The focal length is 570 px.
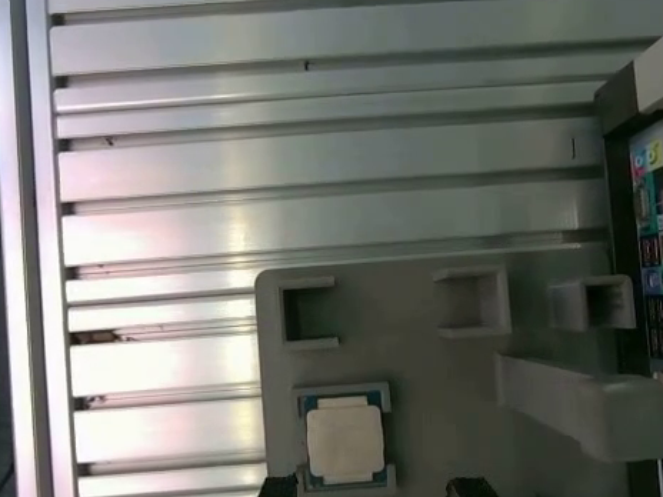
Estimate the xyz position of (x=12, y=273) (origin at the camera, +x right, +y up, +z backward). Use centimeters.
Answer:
(-19.3, -1.5, -34.2)

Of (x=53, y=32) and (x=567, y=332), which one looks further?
(x=53, y=32)

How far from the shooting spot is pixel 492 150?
35.4 centimetres

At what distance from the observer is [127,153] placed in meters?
0.352

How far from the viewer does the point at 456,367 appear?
334 millimetres

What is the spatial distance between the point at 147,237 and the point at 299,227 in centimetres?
9.3

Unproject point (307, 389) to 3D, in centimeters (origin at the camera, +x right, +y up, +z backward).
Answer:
(-1.3, -8.1, -32.1)

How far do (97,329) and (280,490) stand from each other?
9.56 inches

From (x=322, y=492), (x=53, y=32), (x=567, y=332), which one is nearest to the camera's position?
(x=322, y=492)

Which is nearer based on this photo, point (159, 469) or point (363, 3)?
point (159, 469)

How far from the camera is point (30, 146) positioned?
35.6 cm

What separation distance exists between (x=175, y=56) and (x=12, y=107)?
0.342 ft

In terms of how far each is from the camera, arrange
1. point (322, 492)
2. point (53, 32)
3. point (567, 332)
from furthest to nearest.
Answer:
1. point (53, 32)
2. point (567, 332)
3. point (322, 492)

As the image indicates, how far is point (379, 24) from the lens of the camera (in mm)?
361

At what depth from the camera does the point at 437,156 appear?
35.4cm

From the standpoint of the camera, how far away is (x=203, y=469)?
13.15 inches

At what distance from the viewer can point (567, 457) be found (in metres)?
0.329

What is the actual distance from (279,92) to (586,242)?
0.699 ft

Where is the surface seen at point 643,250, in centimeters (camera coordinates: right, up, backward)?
(18.3, -0.1, -32.6)

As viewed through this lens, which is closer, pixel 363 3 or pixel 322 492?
pixel 322 492

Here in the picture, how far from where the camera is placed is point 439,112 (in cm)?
35.7

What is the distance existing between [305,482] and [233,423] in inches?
2.19

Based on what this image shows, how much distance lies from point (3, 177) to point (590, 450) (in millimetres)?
351
